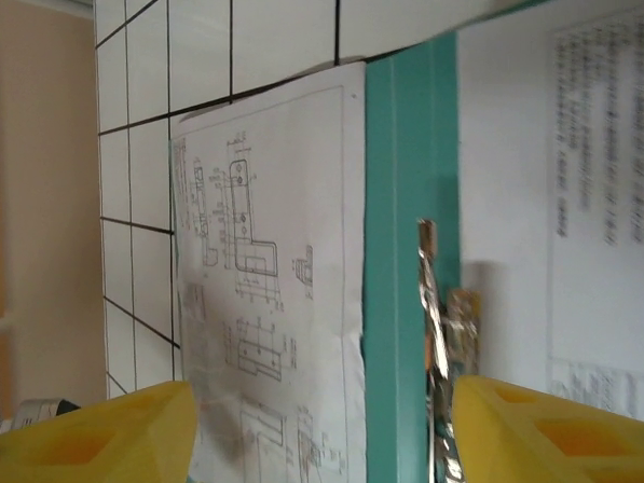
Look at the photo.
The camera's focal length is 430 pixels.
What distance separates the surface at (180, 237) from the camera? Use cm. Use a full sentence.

The distance from the camera to the surface at (180, 237) is 35.4 centimetres.

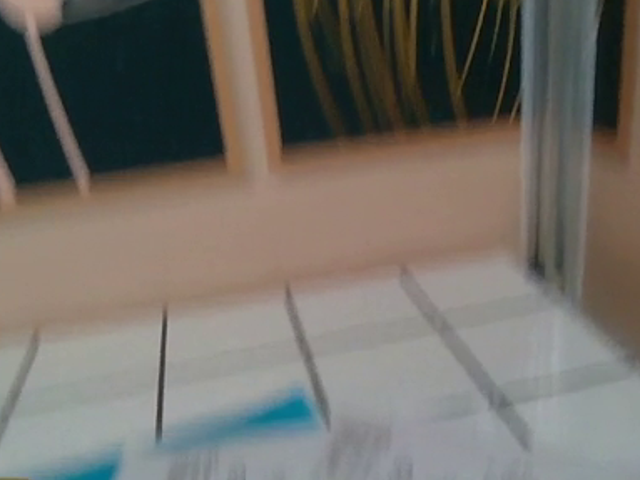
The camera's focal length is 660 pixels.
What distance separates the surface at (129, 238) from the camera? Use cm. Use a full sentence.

The distance from the camera to the surface at (129, 238) is 52.8 centimetres.

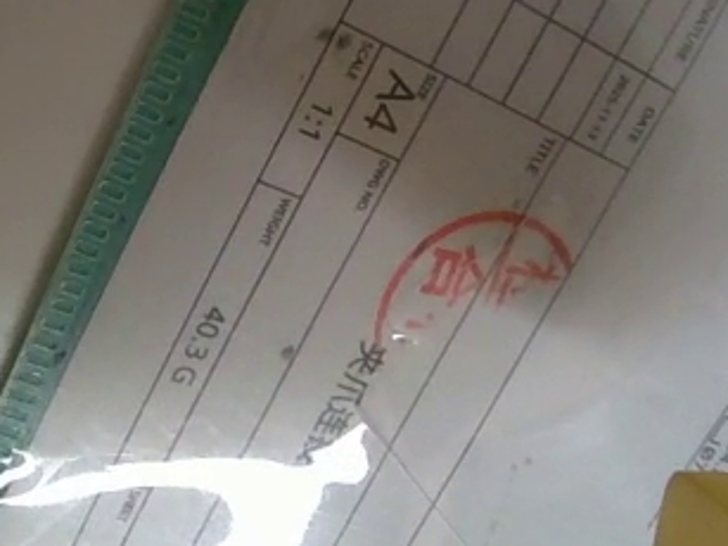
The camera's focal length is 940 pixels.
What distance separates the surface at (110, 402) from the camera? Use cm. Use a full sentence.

The distance from the camera to the surface at (110, 402) is 9.5 centimetres.

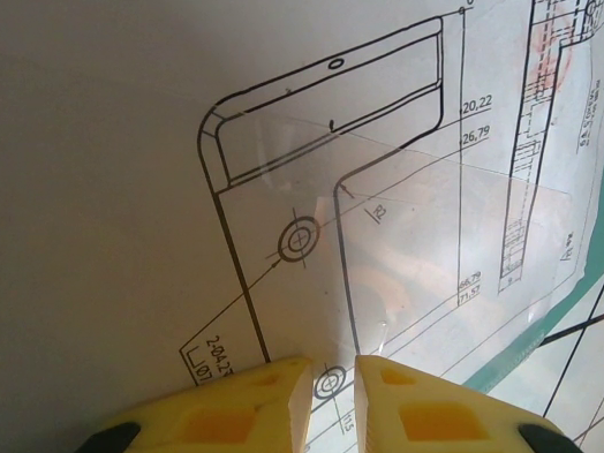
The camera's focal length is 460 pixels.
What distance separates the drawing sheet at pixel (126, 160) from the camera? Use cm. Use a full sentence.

The distance from the camera to the drawing sheet at pixel (126, 160) is 5.2 centimetres.

